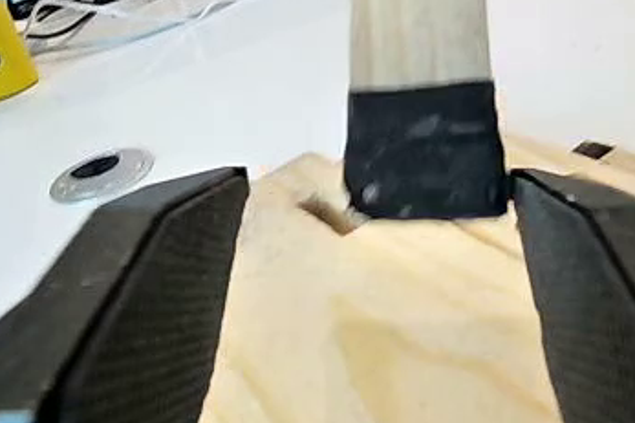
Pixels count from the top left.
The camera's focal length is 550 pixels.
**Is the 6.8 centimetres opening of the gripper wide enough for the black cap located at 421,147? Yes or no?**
yes

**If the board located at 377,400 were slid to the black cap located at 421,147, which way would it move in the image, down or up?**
up

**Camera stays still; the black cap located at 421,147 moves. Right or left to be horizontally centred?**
left

